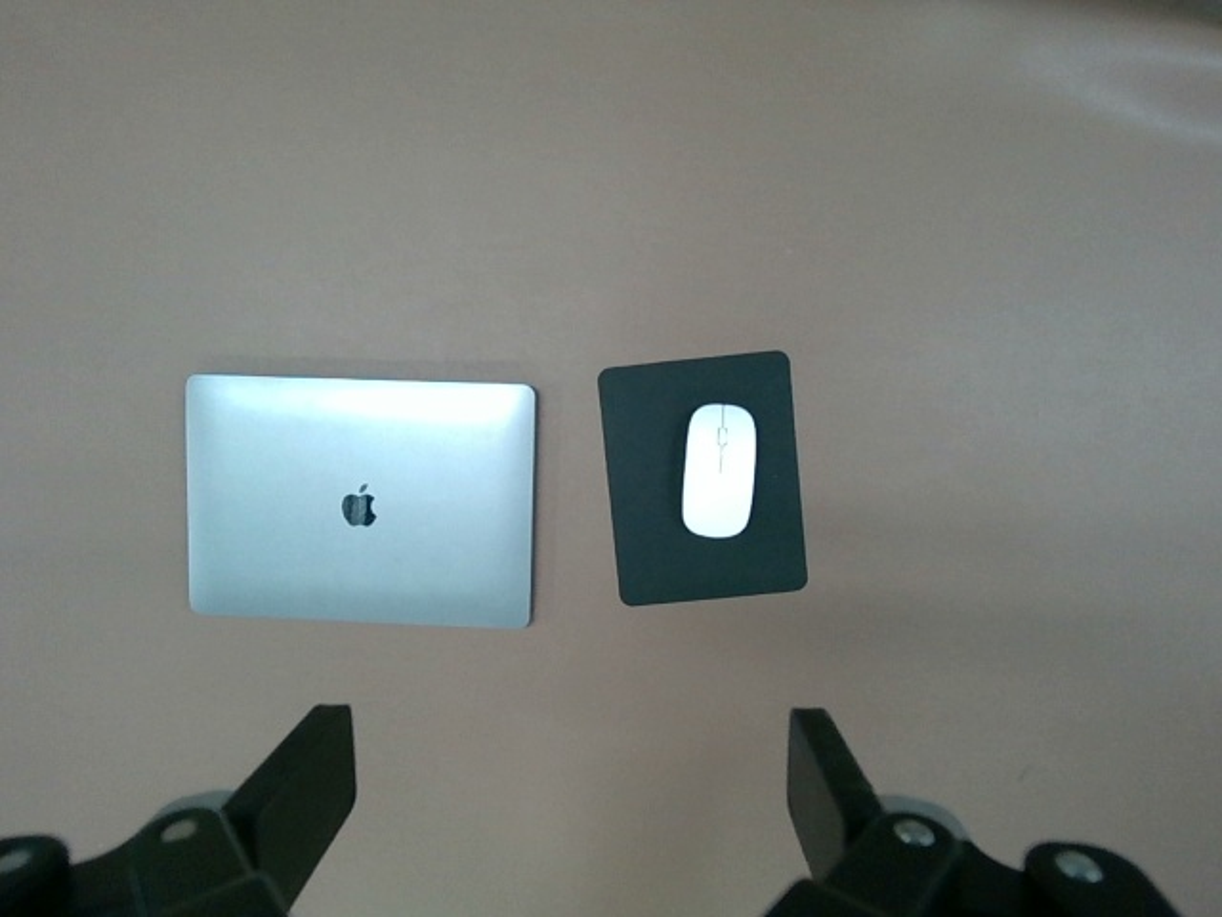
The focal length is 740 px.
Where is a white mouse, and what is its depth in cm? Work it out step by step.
Pixel: (718, 463)
Endpoints: (715, 538), (723, 404)
Span in the image = √((723 − 715)² + (538 − 404)²) = 134 px
True span ≈ 11.2 cm
Depth = focal length × true span ÷ span in the image = 740 × 11.2 ÷ 134 = 61.9 cm
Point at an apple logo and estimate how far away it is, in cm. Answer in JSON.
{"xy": [358, 505], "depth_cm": 64.0}
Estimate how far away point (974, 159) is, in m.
0.620
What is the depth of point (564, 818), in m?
0.664
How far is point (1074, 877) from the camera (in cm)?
9.3
